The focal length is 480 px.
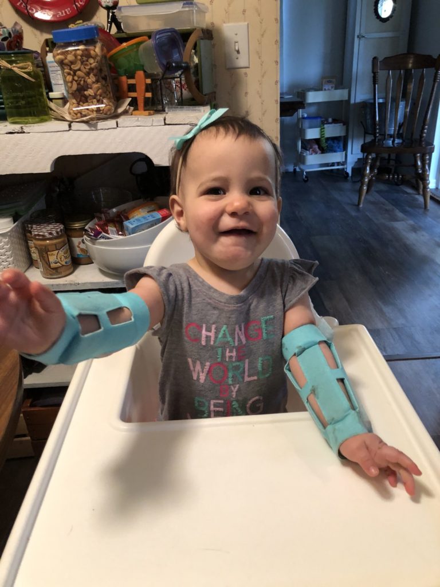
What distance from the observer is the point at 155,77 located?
1214 millimetres

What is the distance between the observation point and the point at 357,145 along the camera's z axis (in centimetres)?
438

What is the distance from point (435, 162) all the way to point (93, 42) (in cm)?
340

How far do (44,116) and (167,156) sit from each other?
1.07 ft

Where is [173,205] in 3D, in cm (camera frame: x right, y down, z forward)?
(-8, -14, 77)

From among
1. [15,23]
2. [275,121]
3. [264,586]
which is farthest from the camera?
[275,121]

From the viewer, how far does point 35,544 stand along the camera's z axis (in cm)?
47

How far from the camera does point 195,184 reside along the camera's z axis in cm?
69

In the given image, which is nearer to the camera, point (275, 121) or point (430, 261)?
point (275, 121)

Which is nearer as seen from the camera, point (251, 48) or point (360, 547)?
point (360, 547)

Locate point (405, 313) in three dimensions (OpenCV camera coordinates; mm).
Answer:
(826, 88, 2123)

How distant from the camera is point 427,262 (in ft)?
8.51

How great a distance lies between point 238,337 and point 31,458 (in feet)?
3.34

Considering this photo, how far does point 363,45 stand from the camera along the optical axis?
13.3 feet

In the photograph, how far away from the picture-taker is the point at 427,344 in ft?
6.23

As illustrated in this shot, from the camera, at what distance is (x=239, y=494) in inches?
20.2

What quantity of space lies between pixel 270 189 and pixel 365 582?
0.49 m

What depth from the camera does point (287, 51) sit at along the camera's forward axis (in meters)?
4.36

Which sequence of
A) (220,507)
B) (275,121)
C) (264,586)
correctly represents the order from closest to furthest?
(264,586) < (220,507) < (275,121)

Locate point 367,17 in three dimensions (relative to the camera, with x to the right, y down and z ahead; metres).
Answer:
(1.22, -2.29, 3.96)

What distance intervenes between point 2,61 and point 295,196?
294cm

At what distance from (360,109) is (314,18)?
0.92m

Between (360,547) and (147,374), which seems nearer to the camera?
(360,547)
